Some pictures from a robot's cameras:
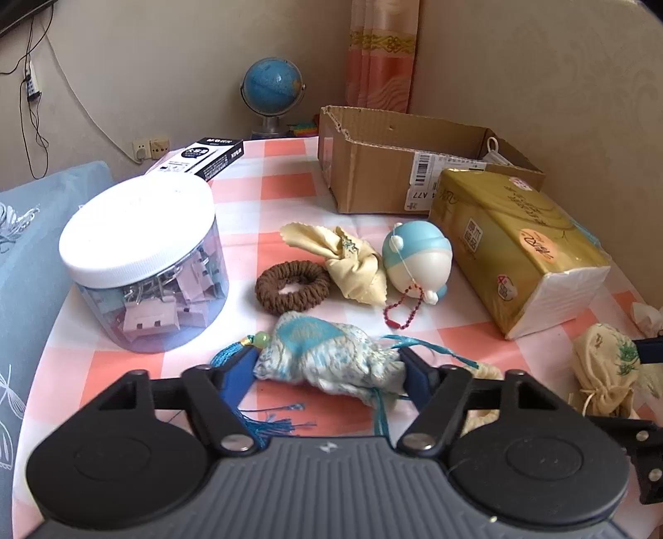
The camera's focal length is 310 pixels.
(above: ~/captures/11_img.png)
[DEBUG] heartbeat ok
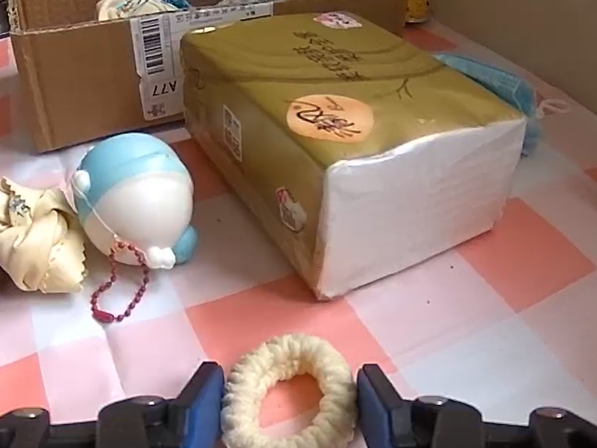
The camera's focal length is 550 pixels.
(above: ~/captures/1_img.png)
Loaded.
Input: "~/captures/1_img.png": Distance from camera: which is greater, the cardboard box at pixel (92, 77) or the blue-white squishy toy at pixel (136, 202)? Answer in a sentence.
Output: Of the cardboard box at pixel (92, 77) and the blue-white squishy toy at pixel (136, 202), the one with the larger depth is the cardboard box.
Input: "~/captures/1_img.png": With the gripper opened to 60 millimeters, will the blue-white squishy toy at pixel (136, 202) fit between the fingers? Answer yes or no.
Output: yes
